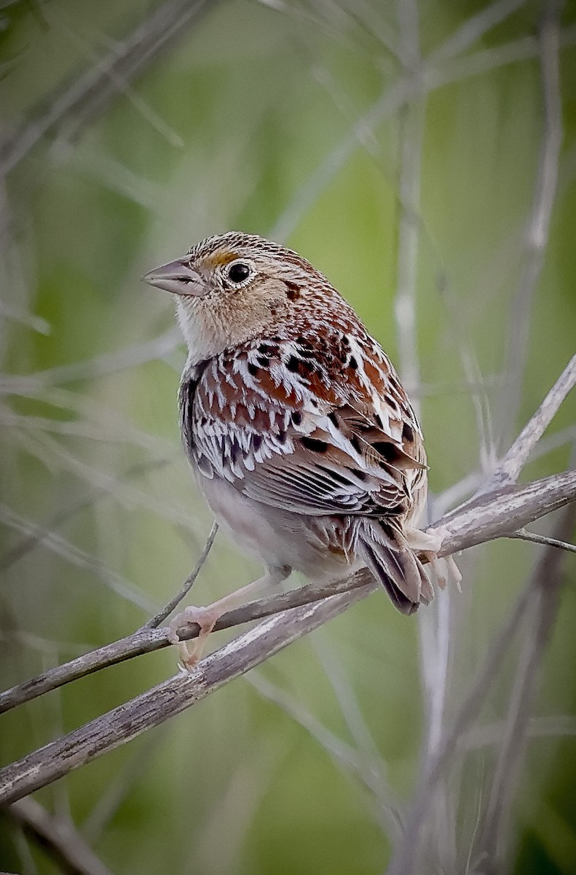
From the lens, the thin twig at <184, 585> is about 36 cm away.
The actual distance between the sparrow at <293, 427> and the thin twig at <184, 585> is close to 5 cm.
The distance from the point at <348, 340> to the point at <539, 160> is 8 cm.
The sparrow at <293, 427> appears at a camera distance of 34 cm.
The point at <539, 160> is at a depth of 40 cm.
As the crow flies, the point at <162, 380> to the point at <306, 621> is 7 cm.
